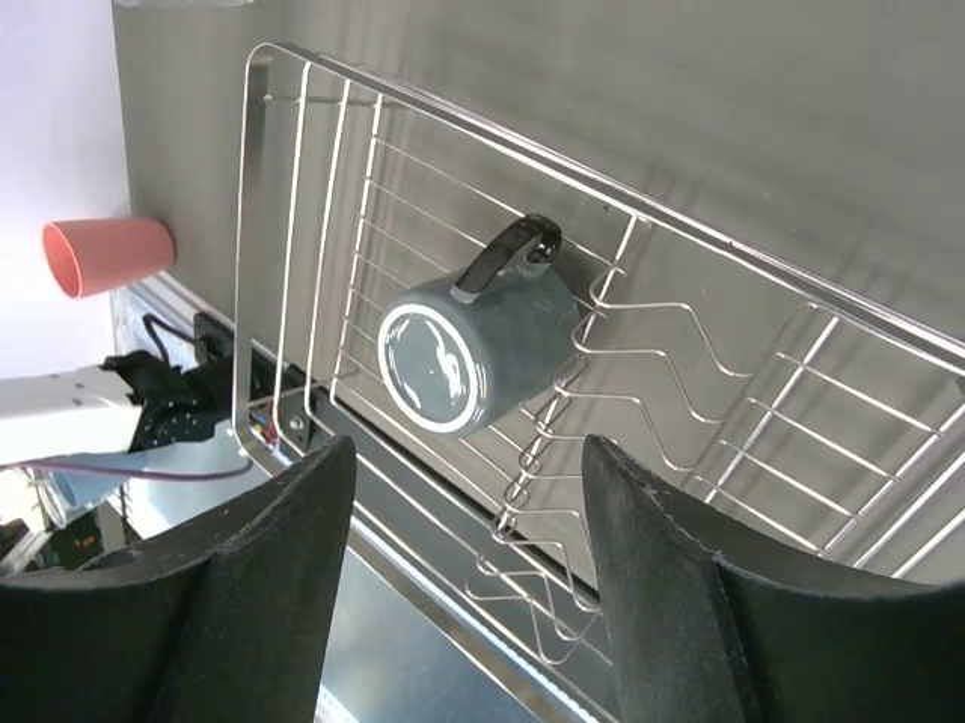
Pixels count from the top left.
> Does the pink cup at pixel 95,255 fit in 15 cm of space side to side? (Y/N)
Y.
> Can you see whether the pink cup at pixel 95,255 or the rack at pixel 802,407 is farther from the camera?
The pink cup is more distant.
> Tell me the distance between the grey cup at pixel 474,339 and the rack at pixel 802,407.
About 18.2 cm.
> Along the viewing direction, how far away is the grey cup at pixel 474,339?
Its depth is about 28.8 cm.
